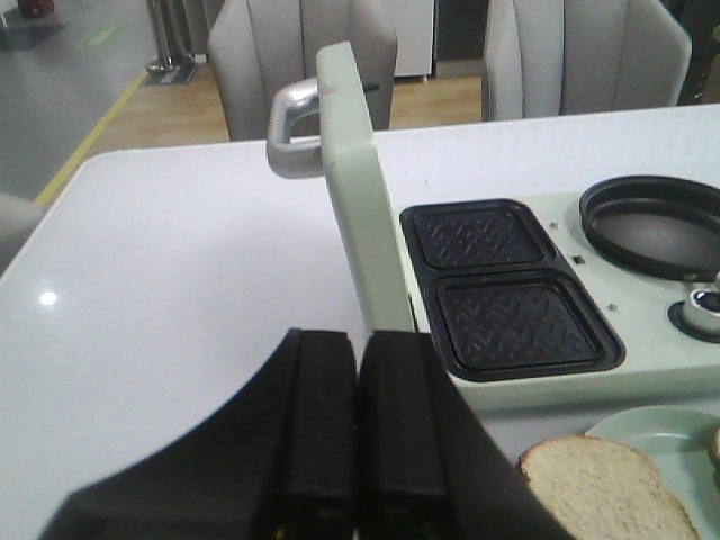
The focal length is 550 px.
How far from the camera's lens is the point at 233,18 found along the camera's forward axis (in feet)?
4.508

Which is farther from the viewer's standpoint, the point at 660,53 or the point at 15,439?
the point at 660,53

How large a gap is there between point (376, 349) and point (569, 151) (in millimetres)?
794

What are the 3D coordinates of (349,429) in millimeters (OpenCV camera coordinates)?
(-2, 28, 84)

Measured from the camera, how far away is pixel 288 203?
725 millimetres

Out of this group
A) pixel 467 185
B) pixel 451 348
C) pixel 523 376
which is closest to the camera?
pixel 523 376

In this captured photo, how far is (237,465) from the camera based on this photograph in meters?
0.070

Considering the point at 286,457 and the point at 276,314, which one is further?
the point at 276,314

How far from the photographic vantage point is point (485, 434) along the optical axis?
8.4 centimetres

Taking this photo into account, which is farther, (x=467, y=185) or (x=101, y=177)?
(x=101, y=177)

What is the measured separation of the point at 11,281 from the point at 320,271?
33.7 centimetres

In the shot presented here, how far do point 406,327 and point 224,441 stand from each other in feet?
0.902

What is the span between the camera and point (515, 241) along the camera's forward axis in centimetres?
53.4

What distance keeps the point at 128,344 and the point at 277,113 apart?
0.273 m

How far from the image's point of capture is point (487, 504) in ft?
0.222

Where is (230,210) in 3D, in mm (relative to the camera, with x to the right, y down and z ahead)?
(-170, -44, 715)

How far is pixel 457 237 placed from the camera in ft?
1.791

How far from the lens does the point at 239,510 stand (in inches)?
2.41

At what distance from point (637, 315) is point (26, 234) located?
0.701 metres

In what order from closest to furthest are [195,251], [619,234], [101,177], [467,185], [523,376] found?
[523,376]
[619,234]
[195,251]
[467,185]
[101,177]

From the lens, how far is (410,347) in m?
0.108

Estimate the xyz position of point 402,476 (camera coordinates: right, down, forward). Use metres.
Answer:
(0.005, 0.030, 0.072)

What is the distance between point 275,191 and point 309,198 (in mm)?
53
